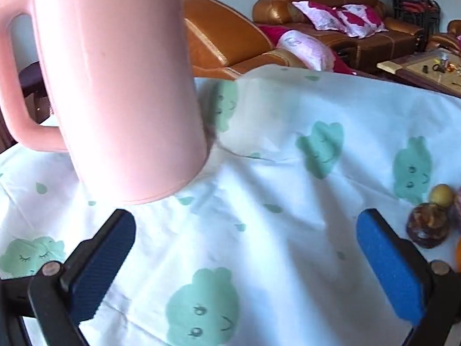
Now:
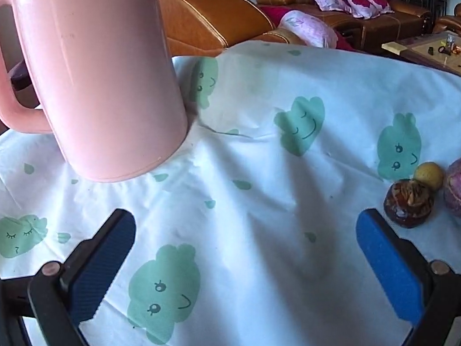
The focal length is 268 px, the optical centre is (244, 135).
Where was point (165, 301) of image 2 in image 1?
[206, 324]
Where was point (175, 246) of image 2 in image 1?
[211, 270]
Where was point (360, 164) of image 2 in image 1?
[378, 185]
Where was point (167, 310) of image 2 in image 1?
[210, 333]
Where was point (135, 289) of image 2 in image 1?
[173, 314]
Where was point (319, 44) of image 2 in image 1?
[317, 65]
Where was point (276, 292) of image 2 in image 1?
[315, 308]
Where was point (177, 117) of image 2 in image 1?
[198, 140]
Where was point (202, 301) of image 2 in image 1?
[243, 321]
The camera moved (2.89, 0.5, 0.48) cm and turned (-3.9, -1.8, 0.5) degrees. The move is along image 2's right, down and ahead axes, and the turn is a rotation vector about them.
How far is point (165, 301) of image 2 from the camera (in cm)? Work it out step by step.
Same point in image 1: (206, 324)
Lens distortion: too large to triangulate
Estimated depth ≈ 12.9 cm
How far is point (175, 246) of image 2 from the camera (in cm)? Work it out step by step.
Same point in image 1: (211, 270)
Lens distortion: too large to triangulate
Estimated depth ≈ 16.1 cm
